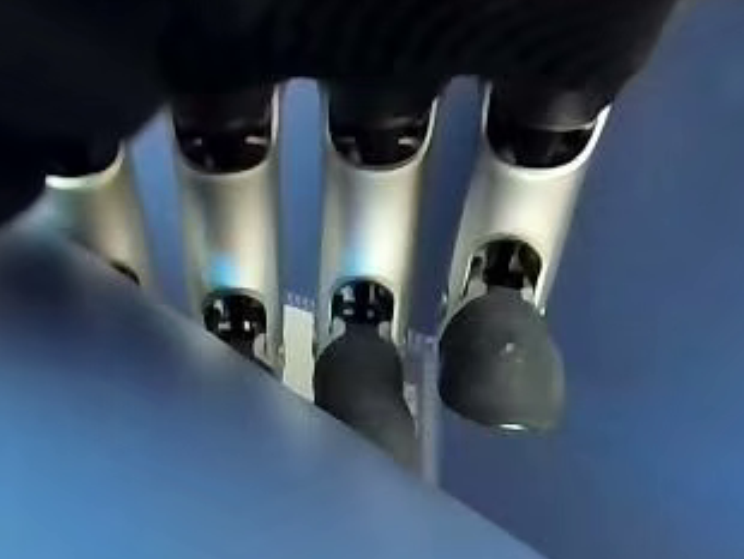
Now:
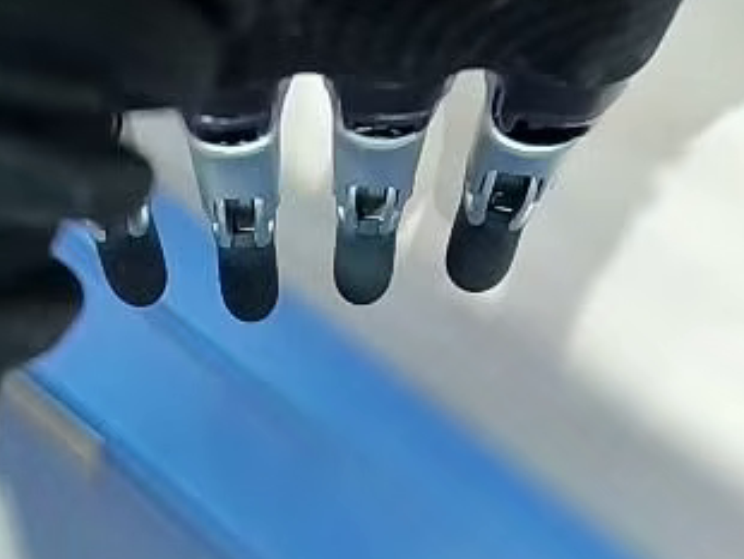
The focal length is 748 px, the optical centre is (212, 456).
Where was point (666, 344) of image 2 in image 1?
out of view
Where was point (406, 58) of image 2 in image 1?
on the gripper
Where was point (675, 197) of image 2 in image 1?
out of view
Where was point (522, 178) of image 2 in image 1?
on the gripper
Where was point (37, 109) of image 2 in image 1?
on the gripper
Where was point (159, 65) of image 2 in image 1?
on the gripper
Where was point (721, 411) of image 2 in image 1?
out of view
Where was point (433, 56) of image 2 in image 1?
on the gripper
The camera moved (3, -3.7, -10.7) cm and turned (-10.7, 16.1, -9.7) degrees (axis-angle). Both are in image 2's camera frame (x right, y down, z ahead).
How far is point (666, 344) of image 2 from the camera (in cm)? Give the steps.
In image 1: out of view, so can't triangulate
Depth ≈ 19.7 cm
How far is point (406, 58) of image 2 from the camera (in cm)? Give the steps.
In image 1: it moves with the camera, so can't triangulate
Depth ≈ 7.2 cm
